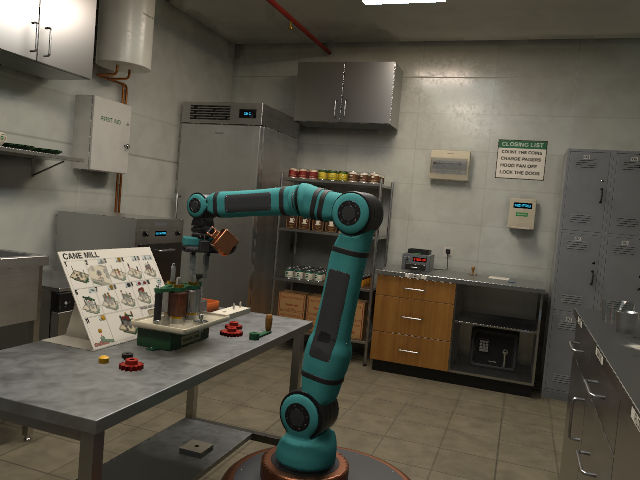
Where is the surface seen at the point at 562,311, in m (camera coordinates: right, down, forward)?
(1.732, 0.511, 4.122)

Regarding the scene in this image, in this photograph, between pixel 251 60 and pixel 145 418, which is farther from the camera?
pixel 251 60

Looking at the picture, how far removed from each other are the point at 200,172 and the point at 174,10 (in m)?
1.266

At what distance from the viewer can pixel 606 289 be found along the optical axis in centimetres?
402.4

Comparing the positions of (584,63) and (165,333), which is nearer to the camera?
(165,333)

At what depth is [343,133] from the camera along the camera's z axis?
5105 millimetres

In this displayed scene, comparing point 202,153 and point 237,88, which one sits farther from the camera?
point 237,88

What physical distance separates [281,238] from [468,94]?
1.980 meters

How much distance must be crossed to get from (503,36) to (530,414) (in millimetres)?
2857

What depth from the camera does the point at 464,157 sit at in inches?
184.73

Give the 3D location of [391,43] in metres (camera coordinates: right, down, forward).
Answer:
(0.612, -1.683, 4.943)

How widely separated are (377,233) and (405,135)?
0.956 m

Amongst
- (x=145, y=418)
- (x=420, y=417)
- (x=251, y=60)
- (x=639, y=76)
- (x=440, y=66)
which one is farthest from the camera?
(x=251, y=60)

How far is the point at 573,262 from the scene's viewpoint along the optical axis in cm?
409.0

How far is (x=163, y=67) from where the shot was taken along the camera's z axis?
4440 millimetres

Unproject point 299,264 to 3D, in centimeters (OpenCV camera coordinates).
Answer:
(-18.7, 22.4, 527.5)

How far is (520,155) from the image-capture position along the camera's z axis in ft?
15.127

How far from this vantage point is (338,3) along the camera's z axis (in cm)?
413.4

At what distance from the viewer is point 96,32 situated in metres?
3.670

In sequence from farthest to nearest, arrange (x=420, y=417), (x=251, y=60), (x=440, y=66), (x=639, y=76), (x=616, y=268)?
(x=251, y=60), (x=440, y=66), (x=639, y=76), (x=616, y=268), (x=420, y=417)

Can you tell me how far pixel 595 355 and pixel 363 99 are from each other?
3.296 m

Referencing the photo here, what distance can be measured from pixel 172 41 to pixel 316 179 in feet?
5.126

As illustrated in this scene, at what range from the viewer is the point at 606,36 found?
4.352 meters
